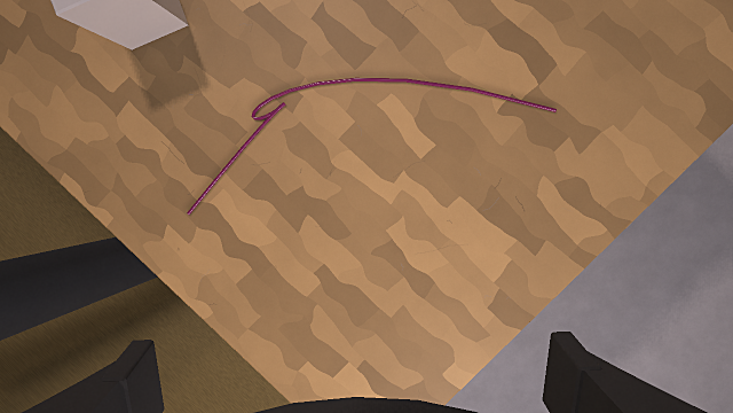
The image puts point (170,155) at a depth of 410 mm.
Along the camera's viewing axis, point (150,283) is 973 mm out.
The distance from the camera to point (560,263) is 385 mm.
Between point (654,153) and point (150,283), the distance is 955 mm.
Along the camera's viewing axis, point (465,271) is 393 mm out.
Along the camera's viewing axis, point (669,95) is 368 mm out.
